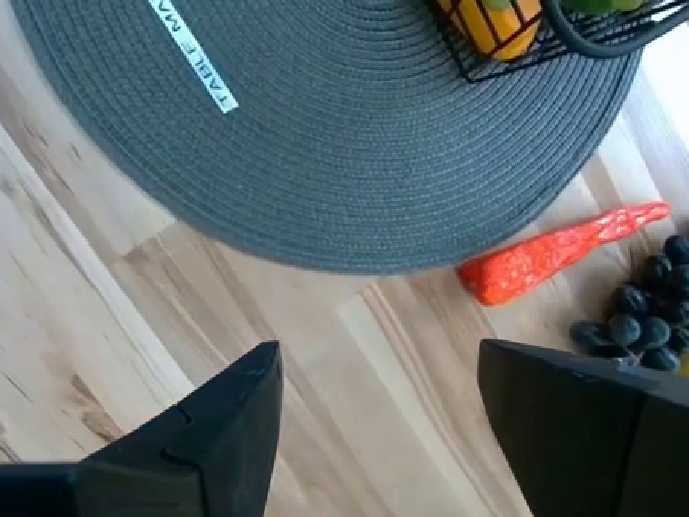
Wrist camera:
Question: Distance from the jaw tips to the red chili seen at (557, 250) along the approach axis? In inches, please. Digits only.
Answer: 7

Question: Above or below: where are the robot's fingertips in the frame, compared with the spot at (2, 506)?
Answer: above

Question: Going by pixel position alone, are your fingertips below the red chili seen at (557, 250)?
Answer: yes

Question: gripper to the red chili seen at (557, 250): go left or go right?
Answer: right

